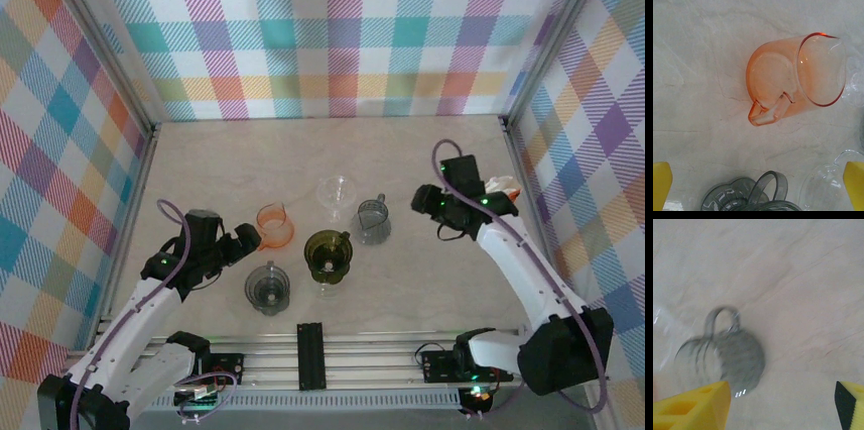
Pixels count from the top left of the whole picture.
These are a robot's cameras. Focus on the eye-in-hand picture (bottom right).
lateral move to align with the grey dripper @ (x=725, y=359): 0.069 m left
sensor-to-grey dripper @ (x=725, y=359) distance: 0.210 m
